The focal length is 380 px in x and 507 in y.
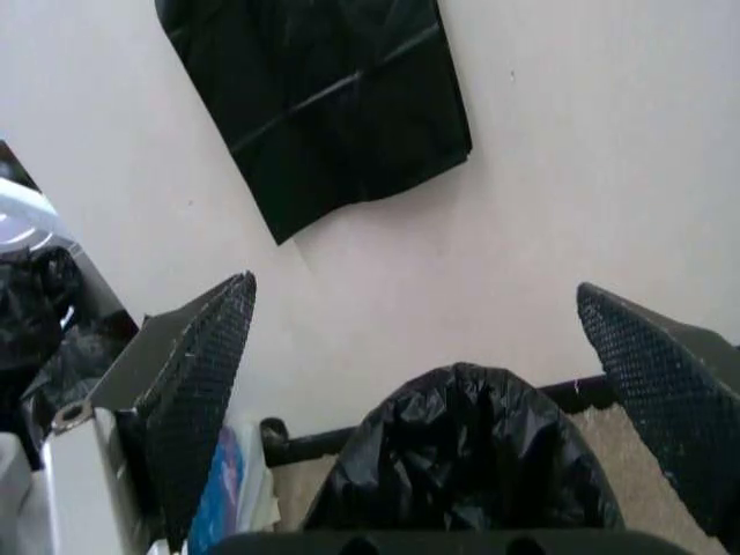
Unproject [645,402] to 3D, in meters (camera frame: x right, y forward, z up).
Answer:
(0.069, 0.090, -0.023)

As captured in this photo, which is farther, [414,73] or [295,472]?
[295,472]

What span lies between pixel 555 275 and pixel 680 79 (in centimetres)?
21.9

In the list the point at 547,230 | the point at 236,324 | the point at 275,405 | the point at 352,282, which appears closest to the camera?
the point at 236,324

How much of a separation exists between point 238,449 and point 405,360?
1.203 feet

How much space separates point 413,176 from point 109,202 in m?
0.533

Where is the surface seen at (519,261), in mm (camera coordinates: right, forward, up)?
(223, 537, 19)

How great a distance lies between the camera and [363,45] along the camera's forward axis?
41.8cm

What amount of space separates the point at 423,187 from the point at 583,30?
0.222 meters

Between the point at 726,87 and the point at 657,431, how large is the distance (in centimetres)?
47.3

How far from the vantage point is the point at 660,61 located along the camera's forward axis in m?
0.393

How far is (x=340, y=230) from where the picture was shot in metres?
0.575

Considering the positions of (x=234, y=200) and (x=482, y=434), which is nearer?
(x=482, y=434)

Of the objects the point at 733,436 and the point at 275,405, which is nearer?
the point at 733,436

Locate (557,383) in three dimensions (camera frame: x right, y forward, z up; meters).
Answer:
(0.324, 0.623, -0.130)

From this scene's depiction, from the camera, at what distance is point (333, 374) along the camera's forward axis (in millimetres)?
724

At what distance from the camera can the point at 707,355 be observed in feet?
0.252

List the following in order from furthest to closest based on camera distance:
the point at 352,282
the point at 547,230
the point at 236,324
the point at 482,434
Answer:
the point at 352,282
the point at 547,230
the point at 482,434
the point at 236,324

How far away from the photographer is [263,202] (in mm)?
540

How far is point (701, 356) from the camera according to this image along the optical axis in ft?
0.251

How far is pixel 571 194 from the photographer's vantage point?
47.7cm

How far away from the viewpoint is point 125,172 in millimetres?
608

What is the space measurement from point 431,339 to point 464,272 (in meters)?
0.117
